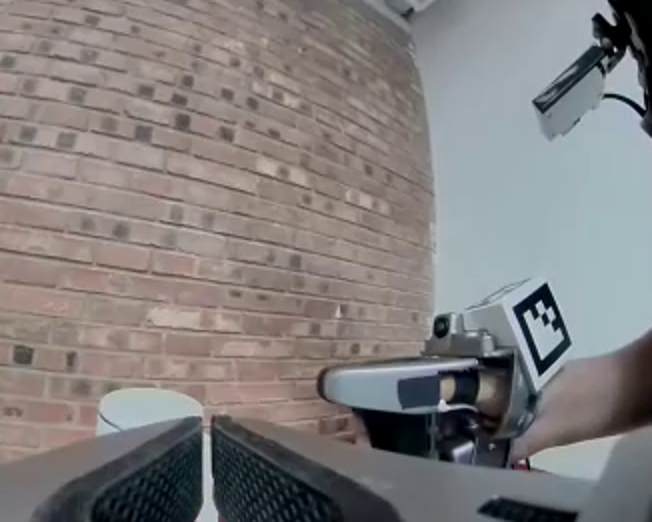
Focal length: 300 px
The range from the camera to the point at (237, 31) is 0.763 m.
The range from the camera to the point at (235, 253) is 0.701 m.
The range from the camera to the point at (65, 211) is 0.443 m.
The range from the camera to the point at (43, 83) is 0.408 m.
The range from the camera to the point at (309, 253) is 0.853 m.
